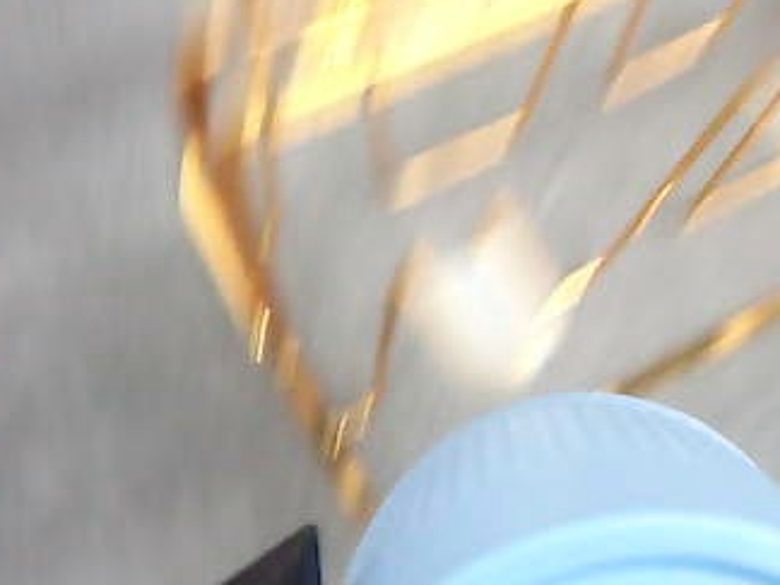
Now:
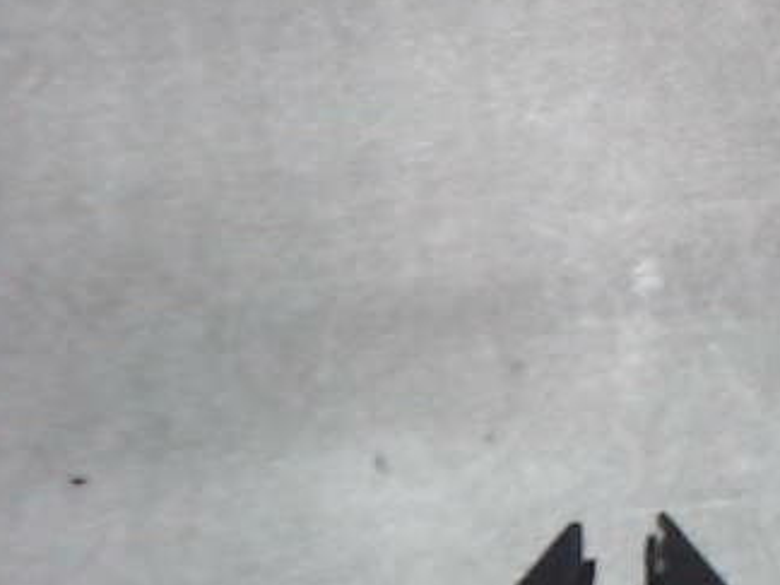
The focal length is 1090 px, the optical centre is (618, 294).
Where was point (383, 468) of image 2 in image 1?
out of view
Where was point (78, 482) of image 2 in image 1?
out of view
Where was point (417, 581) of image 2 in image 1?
out of view
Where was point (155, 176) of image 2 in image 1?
out of view
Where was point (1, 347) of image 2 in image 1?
out of view
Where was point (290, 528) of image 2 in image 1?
out of view
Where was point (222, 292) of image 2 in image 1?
out of view
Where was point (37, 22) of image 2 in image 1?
out of view
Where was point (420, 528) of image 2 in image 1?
out of view
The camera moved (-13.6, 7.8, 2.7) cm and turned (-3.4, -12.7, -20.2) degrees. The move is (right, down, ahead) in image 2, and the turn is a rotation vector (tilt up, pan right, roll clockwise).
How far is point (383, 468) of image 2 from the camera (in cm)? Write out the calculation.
Match in image 1: out of view, so can't triangulate
Depth ≈ 28.5 cm
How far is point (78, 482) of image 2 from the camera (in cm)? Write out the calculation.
Match in image 1: out of view, so can't triangulate
Depth ≈ 27.7 cm
